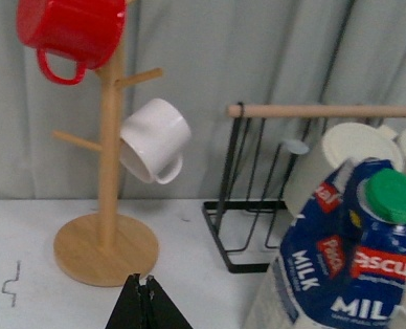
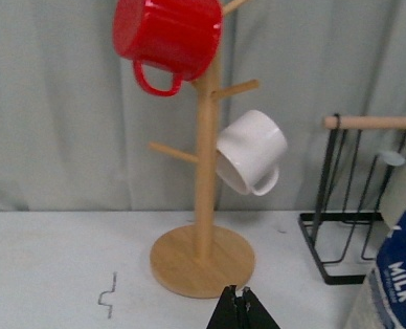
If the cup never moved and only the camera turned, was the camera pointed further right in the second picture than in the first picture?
No
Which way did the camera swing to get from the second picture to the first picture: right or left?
Right
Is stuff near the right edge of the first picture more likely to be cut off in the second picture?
Yes
